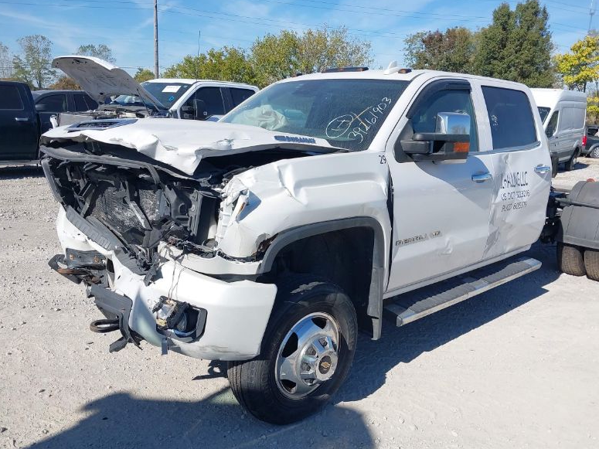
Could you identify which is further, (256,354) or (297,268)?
(297,268)

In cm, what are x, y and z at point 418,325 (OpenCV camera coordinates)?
(109, 92, 503)

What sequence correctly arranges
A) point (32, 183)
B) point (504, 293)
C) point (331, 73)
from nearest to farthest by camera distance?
point (331, 73)
point (504, 293)
point (32, 183)

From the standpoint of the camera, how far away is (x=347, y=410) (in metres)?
3.58

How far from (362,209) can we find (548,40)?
36634 mm

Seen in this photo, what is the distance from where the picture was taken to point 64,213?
160 inches

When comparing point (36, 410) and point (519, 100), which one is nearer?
point (36, 410)

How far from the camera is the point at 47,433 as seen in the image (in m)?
3.17

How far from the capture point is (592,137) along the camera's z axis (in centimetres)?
2395

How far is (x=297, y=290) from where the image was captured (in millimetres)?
3139

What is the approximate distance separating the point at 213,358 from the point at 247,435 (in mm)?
643

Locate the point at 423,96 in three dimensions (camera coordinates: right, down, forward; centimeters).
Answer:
(91, -93, 403)

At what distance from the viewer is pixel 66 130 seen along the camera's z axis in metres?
3.65

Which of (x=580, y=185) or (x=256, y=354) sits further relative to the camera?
(x=580, y=185)

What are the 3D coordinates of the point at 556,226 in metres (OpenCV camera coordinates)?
(2.96, 0.03, 6.35)

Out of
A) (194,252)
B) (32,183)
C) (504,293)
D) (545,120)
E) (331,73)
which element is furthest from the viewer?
(545,120)

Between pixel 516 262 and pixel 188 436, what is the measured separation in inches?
143

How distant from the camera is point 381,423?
135 inches

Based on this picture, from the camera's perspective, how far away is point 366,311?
12.2ft

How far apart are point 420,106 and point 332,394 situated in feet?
6.97

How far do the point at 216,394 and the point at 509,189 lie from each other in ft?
9.87

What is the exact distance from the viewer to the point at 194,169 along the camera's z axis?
9.17 ft

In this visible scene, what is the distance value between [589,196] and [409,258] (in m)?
3.44
